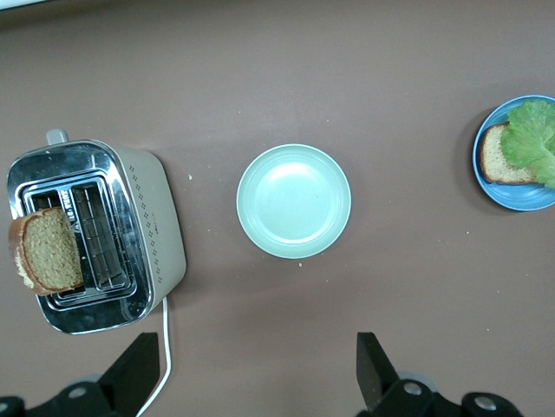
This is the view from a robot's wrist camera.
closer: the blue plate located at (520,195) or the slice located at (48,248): slice
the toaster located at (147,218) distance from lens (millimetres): 464
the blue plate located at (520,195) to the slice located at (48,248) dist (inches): 29.4
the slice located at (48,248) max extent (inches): 4.0
